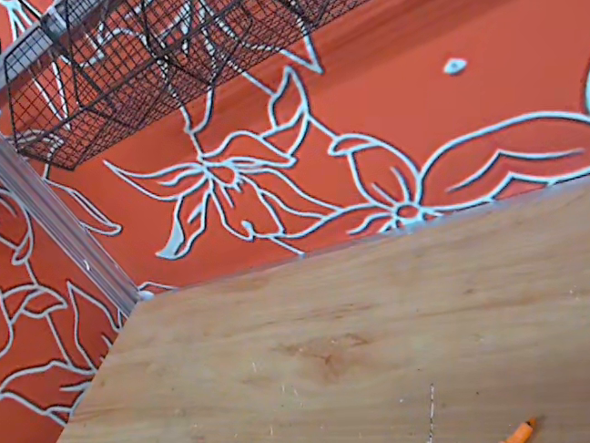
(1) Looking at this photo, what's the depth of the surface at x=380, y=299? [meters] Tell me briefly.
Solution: Somewhere near 0.638 m.
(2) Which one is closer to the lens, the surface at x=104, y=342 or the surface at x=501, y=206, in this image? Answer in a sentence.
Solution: The surface at x=501, y=206 is nearer.
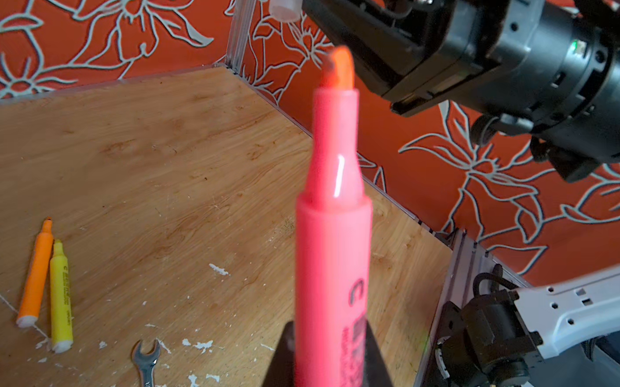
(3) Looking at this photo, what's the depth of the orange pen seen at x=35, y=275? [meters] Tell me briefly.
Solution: Somewhere near 0.334 m.
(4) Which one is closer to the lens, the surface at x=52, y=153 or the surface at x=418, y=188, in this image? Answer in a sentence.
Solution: The surface at x=52, y=153 is nearer.
